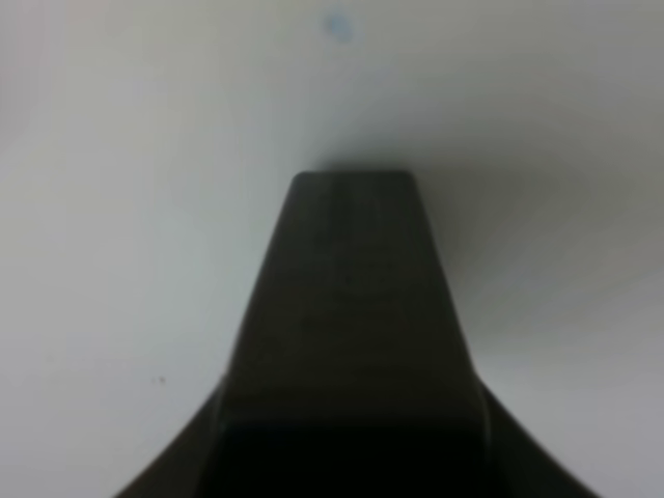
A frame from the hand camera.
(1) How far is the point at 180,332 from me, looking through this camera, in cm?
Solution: 20.5 cm
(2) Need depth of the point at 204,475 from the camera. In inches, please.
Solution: 3.3 in
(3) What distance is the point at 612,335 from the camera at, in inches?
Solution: 6.8 in
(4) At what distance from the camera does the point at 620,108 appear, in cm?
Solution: 15.1 cm
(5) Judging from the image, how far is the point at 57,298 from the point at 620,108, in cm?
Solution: 17.9 cm
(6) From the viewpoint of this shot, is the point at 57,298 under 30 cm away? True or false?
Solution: true
